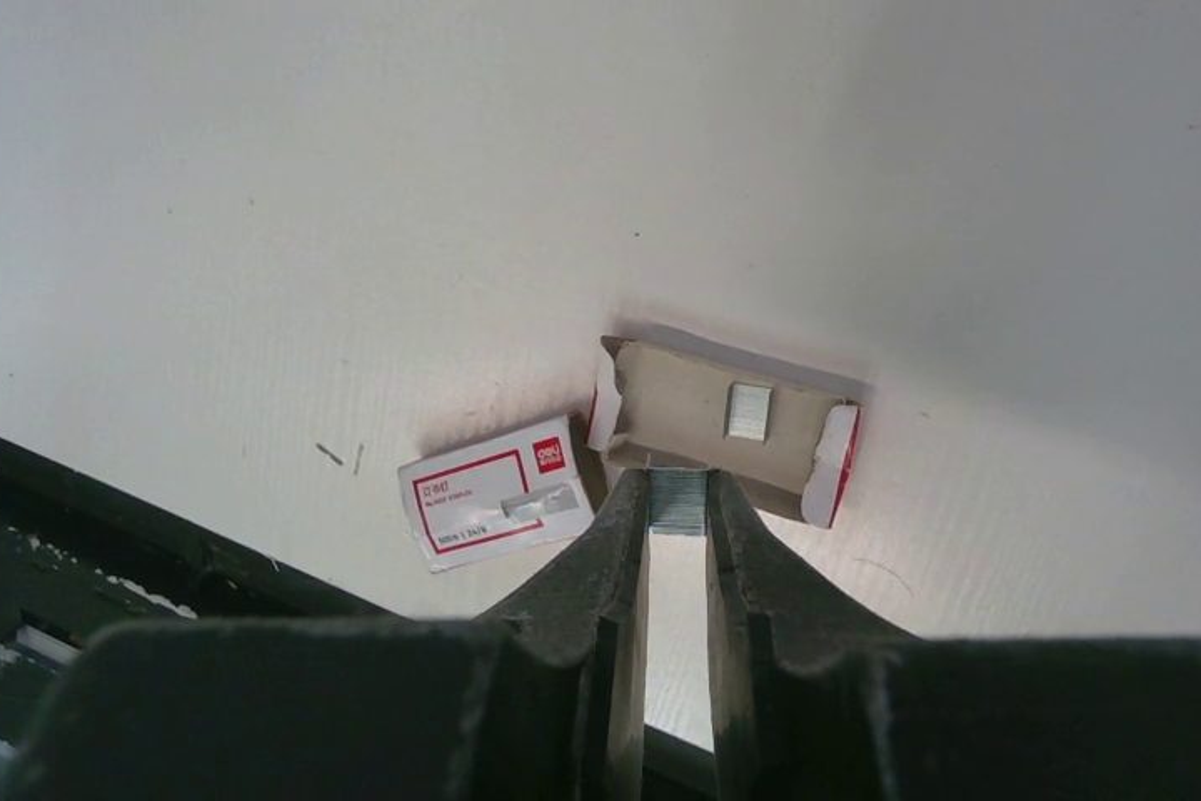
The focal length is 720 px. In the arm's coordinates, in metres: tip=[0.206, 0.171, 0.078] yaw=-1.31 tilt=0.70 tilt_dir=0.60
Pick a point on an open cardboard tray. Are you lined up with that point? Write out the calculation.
Open cardboard tray: pixel (676, 401)
Spot straight below the gripper: (744, 404)
Offset right in the picture ~ -0.022 m
Offset up in the picture ~ 0.000 m
Picture right, in the arm's axes = (cos(yaw), sin(yaw)) = (cos(-1.31), sin(-1.31)) = (0.258, -0.966)
Picture up, in the arm's axes = (-sin(yaw), cos(yaw)) = (0.966, 0.258)
Move = offset right * picture right + offset up * picture up = -0.022 * (0.258, -0.966) + 0.000 * (0.966, 0.258) = (-0.006, 0.021) m
New position = tip + move = (0.206, 0.171) + (-0.006, 0.021) = (0.200, 0.192) m
Distance to move = sqrt((-0.006)**2 + 0.021**2) = 0.022 m
Lined up (within 0.02 m)? 0.022 >= 0.02, so no
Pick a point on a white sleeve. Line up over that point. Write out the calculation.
White sleeve: pixel (492, 498)
Spot straight below the gripper: (744, 404)
Offset right in the picture ~ -0.079 m
Offset up in the picture ~ -0.032 m
Picture right, in the arm's axes = (cos(yaw), sin(yaw)) = (cos(-1.31), sin(-1.31)) = (0.258, -0.966)
Picture up, in the arm's axes = (-sin(yaw), cos(yaw)) = (0.966, 0.258)
Move = offset right * picture right + offset up * picture up = -0.079 * (0.258, -0.966) + (-0.032) * (0.966, 0.258) = (-0.051, 0.068) m
New position = tip + move = (0.206, 0.171) + (-0.051, 0.068) = (0.155, 0.239) m
Distance to move = sqrt((-0.051)**2 + 0.068**2) = 0.085 m
Lined up before the move (within 0.02 m)? 0.085 >= 0.02, so no
